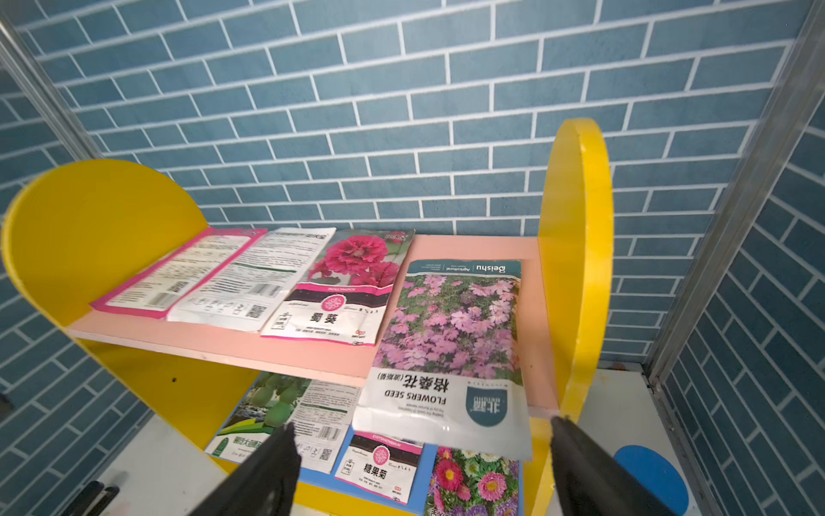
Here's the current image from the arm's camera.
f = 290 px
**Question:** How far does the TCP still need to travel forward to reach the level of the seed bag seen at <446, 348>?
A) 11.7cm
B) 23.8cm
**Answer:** A

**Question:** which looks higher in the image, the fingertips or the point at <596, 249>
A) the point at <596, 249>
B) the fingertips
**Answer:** A

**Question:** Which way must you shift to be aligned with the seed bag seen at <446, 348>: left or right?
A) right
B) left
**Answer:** A

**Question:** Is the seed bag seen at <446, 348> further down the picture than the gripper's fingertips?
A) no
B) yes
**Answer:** A

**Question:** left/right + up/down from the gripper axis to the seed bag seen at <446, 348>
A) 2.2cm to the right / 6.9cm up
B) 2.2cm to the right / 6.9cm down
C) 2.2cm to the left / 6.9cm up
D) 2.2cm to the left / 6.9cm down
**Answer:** B

